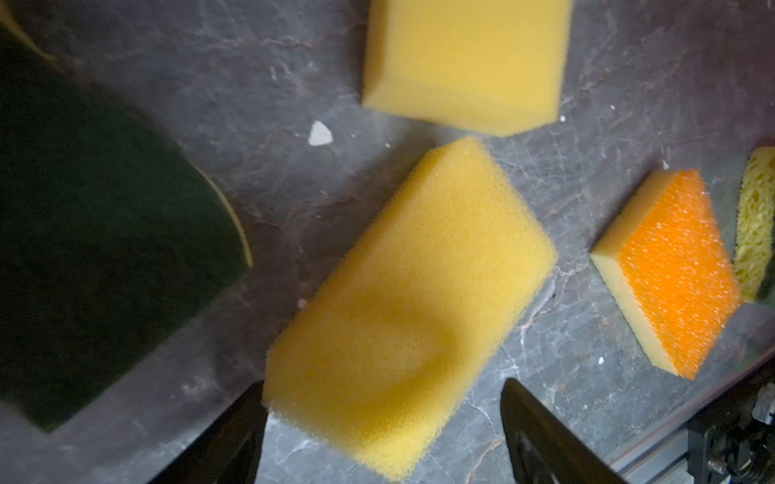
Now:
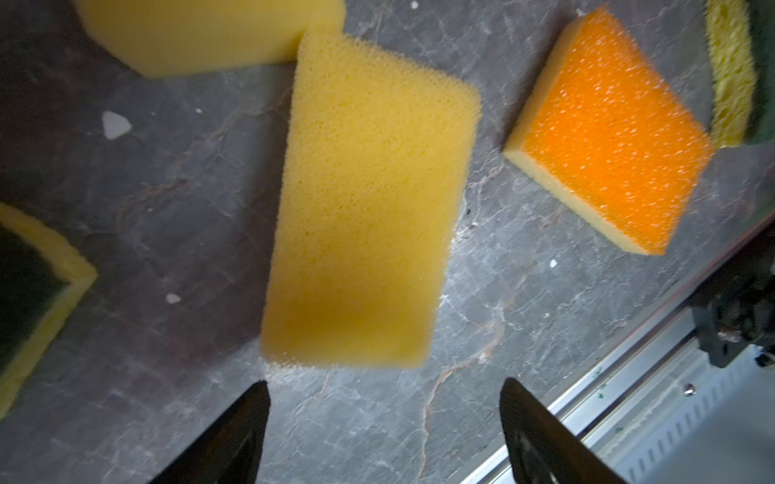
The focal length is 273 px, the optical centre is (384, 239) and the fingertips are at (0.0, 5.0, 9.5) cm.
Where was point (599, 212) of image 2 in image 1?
[654, 328]
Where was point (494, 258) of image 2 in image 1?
[561, 343]
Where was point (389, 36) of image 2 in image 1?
[539, 135]
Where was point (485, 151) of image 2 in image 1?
[578, 248]
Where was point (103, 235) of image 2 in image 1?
[270, 227]
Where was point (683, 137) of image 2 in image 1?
[723, 285]
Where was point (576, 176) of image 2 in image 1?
[651, 294]
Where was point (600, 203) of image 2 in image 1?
[660, 321]
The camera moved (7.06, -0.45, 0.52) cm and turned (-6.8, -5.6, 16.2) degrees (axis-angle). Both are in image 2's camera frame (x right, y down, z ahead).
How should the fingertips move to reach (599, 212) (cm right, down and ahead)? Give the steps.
Same point in image 1: (654, 328)
Lens distortion: small
Without the rotation = (654, 328) rotated by (6.8, 5.6, -16.2) degrees = (719, 212)
Parallax in x = 719 - 599 = 120 px
Pixels from centre = 719 - 384 = 335 px
Depth = (focal length * move right - pixels from centre * move ahead) / parallax = (273 * 7.06 - 335 * 0.52) / 120 = (1927.38 - 174.2) / 120 = 1753.18 / 120 = 14.6 cm
Right of the camera = (x - centre x) * depth / focal length = (599 - 384) * 14.6 / 273 = 11.5 cm
Down from the camera = (y - centre y) * depth / focal length = (212 - 239) * 14.6 / 273 = -1.4 cm
Offset = (right, down, depth) - fingertips = (11.5, -1.4, 14.6) - (0.0, 5.0, 9.5) = (11.5, -6.4, 5.1) cm
Between the fingers? no
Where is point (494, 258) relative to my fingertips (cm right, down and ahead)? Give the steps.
Same point in image 1: (561, 343)
Lens distortion: small
Without the rotation = (561, 343) rotated by (6.8, 5.6, -16.2) degrees = (615, 255)
Parallax in x = 615 - 494 = 121 px
Pixels from centre = 615 - 384 = 231 px
Depth = (focal length * move right - pixels from centre * move ahead) / parallax = (273 * 7.06 - 231 * 0.52) / 121 = (1927.38 - 120.12) / 121 = 1807.26 / 121 = 14.9 cm
Right of the camera = (x - centre x) * depth / focal length = (494 - 384) * 14.9 / 273 = 6.0 cm
Down from the camera = (y - centre y) * depth / focal length = (258 - 239) * 14.9 / 273 = 1.0 cm
Offset = (right, down, depth) - fingertips = (6.0, 1.0, 14.9) - (0.0, 5.0, 9.5) = (6.0, -4.0, 5.4) cm
Between the fingers? no
